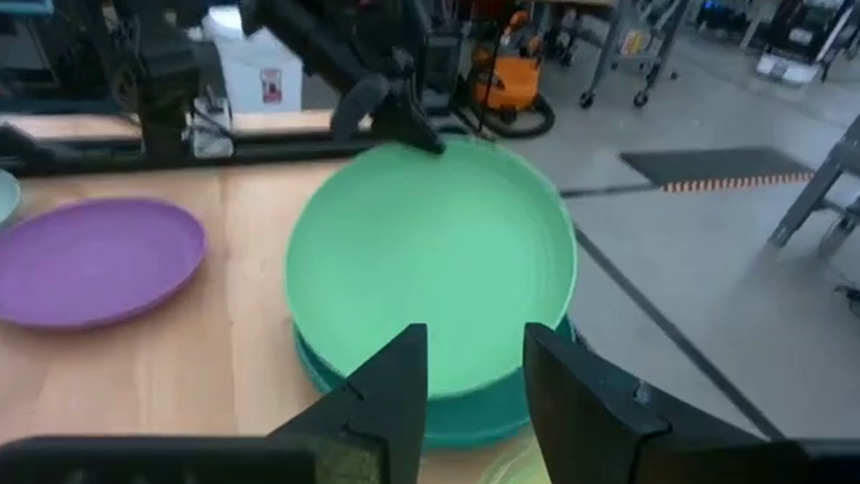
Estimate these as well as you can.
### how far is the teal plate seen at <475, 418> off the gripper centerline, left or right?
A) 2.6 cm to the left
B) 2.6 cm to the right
B

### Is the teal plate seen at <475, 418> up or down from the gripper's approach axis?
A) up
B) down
B

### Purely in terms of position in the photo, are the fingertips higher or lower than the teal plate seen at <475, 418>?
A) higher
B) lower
A

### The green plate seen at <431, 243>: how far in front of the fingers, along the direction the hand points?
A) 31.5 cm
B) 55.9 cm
A

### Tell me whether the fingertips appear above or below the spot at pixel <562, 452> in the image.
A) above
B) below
A

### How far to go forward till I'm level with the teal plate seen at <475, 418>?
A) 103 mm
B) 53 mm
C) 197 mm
C

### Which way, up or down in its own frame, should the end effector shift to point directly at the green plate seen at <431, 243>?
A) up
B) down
B

